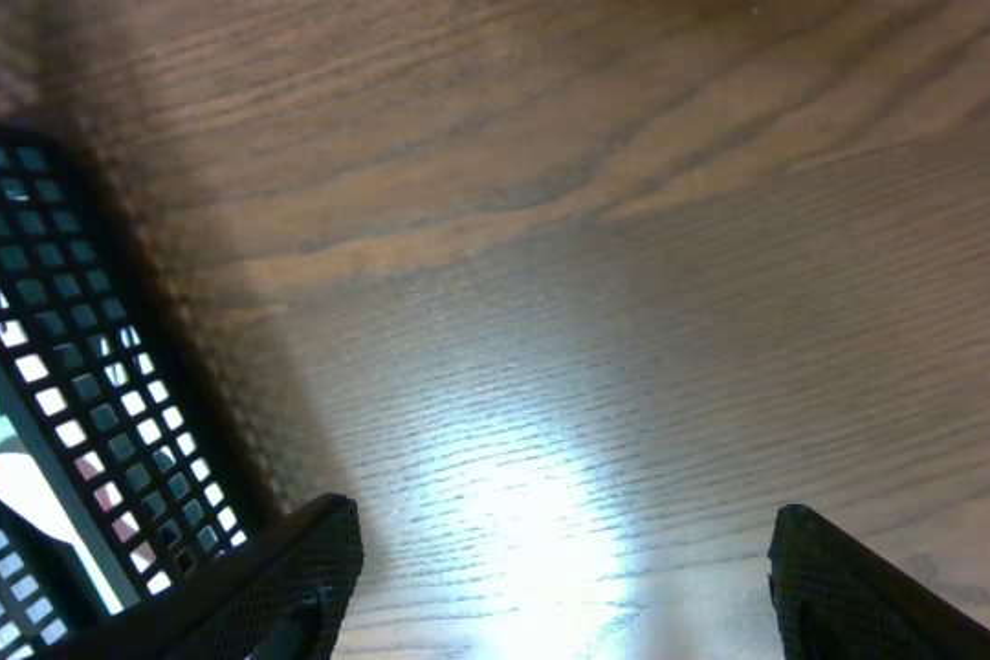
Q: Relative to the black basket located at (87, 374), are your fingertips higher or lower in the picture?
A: lower
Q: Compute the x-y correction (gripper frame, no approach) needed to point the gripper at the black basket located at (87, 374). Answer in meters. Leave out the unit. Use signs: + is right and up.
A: -0.171, -0.032
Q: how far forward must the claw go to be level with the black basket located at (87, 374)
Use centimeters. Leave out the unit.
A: 11.3
